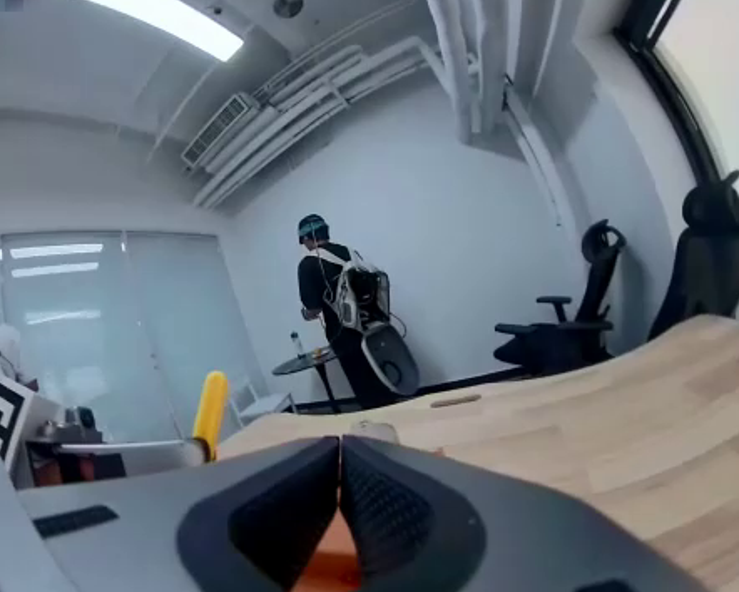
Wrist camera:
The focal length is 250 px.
1. how much behind point (555, 198) is point (346, 122)
approx. 0.84m
2. How far back from the lens is point (455, 457)?
approx. 0.36m
3. Depth check: is point (293, 146) in front of point (181, 296) from the camera's point of view? (Y/N)
N
4. depth of point (326, 400)
approx. 2.46m
5. In this picture, how far from the camera is point (509, 350)?
approx. 1.38m
